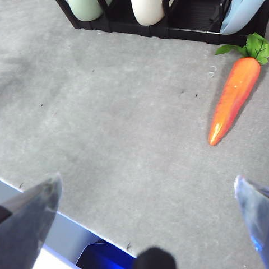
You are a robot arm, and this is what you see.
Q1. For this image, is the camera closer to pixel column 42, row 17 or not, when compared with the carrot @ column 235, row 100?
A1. nope

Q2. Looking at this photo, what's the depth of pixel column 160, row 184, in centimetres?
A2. about 36.3 cm

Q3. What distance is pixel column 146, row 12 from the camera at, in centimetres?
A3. about 40.0 cm

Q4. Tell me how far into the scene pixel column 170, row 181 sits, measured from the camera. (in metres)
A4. about 0.360 m

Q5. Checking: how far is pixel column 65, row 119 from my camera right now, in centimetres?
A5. about 46.9 cm

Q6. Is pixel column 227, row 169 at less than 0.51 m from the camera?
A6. yep

